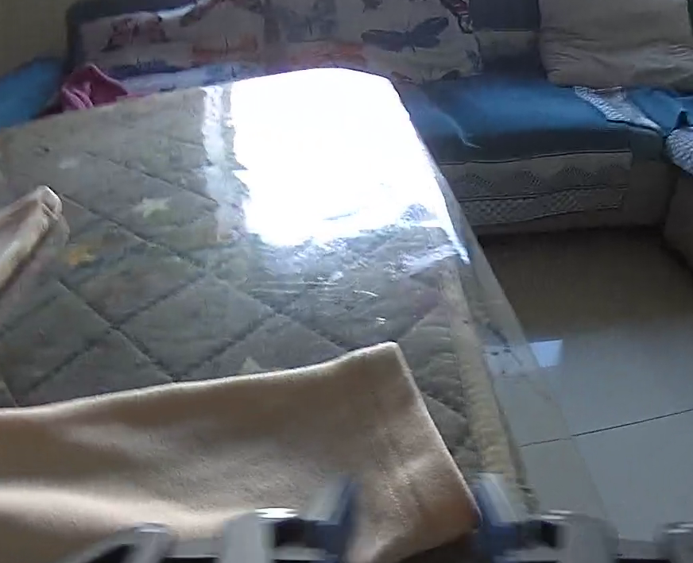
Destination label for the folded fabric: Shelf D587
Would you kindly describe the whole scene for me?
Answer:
A table with a quilted cover under a clear, shiny sheet fills much of the view, with beige fabric lying on it and bright light reflecting off its far end. Behind it is a blue and grey sofa with patterned cushions, and a pale tiled floor shows on the right. Parts of the gripper appear blurred along the bottom edge.
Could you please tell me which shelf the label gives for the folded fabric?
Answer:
The label gives shelf D587 for the folded fabric.
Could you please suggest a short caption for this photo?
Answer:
Living room table in bright light
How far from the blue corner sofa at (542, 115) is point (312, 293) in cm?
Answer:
137.6 centimeters
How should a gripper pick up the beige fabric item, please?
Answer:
Pinch a fold or edge of the fabric gently and lift it slowly, so it doesn't snag or drag.
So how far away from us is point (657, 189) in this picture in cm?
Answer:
143.5 centimeters
